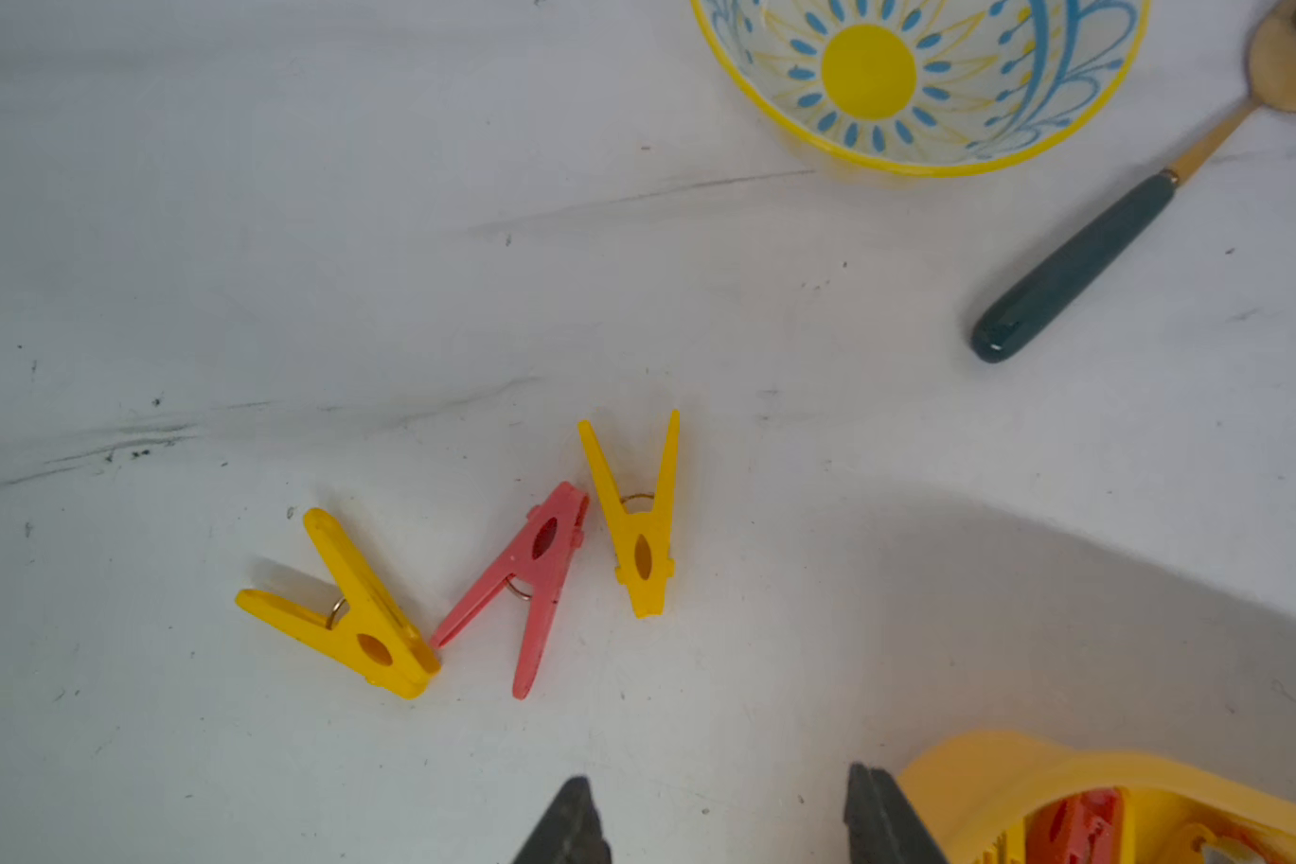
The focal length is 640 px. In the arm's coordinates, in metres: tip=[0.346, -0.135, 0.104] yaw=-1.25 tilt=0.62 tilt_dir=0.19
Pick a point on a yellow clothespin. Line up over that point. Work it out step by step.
Yellow clothespin: pixel (367, 638)
Where the gripper would land: (676, 670)
Gap right in the picture ≈ -0.085 m
Gap up in the picture ≈ 0.010 m
Picture right, in the arm's axes = (cos(yaw), sin(yaw)) = (cos(-1.25), sin(-1.25)) = (0.315, -0.949)
Picture up, in the arm's axes = (-sin(yaw), cos(yaw)) = (0.949, 0.315)
Move = gap right * picture right + gap up * picture up = -0.085 * (0.315, -0.949) + 0.010 * (0.949, 0.315) = (-0.017, 0.084) m
New position = tip + move = (0.346, -0.135) + (-0.017, 0.084) = (0.329, -0.051) m
Length of the move = sqrt((-0.017)^2 + 0.084^2) = 0.086 m
Lined up before the move (within 0.02 m)? 0.086 >= 0.02, so no
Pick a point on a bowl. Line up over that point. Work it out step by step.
Bowl: pixel (922, 7)
Where the gripper would land: (676, 670)
Gap right in the picture ≈ 0.077 m
Gap up in the picture ≈ 0.195 m
Picture right, in the arm's axes = (cos(yaw), sin(yaw)) = (cos(-1.25), sin(-1.25)) = (0.315, -0.949)
Picture up, in the arm's axes = (-sin(yaw), cos(yaw)) = (0.949, 0.315)
Move = gap right * picture right + gap up * picture up = 0.077 * (0.315, -0.949) + 0.195 * (0.949, 0.315) = (0.209, -0.012) m
New position = tip + move = (0.346, -0.135) + (0.209, -0.012) = (0.555, -0.147) m
Length of the move = sqrt(0.209^2 + (-0.012)^2) = 0.209 m
Lined up before the move (within 0.02 m)? 0.209 >= 0.02, so no
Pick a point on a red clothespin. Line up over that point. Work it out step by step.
Red clothespin: pixel (538, 559)
Where the gripper would land: (676, 670)
Gap right in the picture ≈ -0.038 m
Gap up in the picture ≈ 0.031 m
Picture right, in the arm's axes = (cos(yaw), sin(yaw)) = (cos(-1.25), sin(-1.25)) = (0.315, -0.949)
Picture up, in the arm's axes = (-sin(yaw), cos(yaw)) = (0.949, 0.315)
Move = gap right * picture right + gap up * picture up = -0.038 * (0.315, -0.949) + 0.031 * (0.949, 0.315) = (0.017, 0.046) m
New position = tip + move = (0.346, -0.135) + (0.017, 0.046) = (0.363, -0.089) m
Length of the move = sqrt(0.017^2 + 0.046^2) = 0.049 m
Lined up before the move (within 0.02 m)? 0.049 >= 0.02, so no
